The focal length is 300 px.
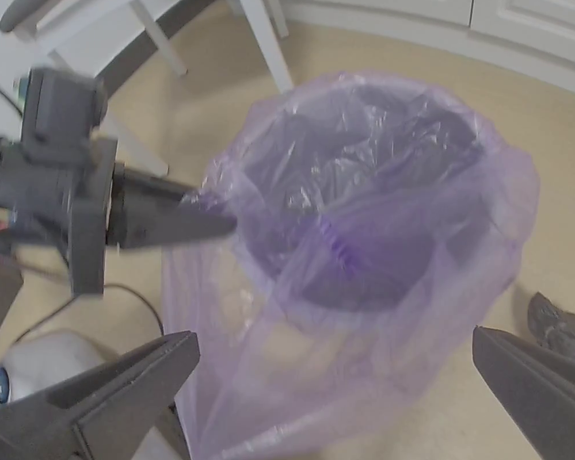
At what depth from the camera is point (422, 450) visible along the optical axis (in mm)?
321

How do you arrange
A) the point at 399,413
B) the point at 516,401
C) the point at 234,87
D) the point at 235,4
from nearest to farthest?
the point at 516,401 → the point at 399,413 → the point at 234,87 → the point at 235,4

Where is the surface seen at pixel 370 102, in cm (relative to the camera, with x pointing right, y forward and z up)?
(7.9, 26.2, 12.2)

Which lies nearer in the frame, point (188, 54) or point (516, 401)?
point (516, 401)

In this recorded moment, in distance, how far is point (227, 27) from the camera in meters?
0.854

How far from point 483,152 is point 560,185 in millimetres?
335

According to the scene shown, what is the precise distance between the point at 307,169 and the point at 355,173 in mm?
48

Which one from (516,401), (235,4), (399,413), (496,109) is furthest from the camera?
(235,4)

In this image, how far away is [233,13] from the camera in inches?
34.83

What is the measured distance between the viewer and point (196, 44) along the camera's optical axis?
0.867 m

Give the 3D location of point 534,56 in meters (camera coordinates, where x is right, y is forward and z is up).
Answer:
(0.479, 0.397, 0.329)

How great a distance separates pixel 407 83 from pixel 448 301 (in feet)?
0.646

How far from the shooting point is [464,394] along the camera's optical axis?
32.8 centimetres

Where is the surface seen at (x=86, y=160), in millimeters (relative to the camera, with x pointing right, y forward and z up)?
(-103, 136, 32)

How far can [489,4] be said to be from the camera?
1.216ft

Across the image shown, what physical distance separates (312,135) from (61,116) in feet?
0.708

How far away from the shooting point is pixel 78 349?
27.1 centimetres

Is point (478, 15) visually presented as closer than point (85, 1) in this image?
No

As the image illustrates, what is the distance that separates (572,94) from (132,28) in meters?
1.288

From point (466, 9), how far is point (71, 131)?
2.120 ft

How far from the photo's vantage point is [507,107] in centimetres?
44.3

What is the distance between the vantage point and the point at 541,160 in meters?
0.389
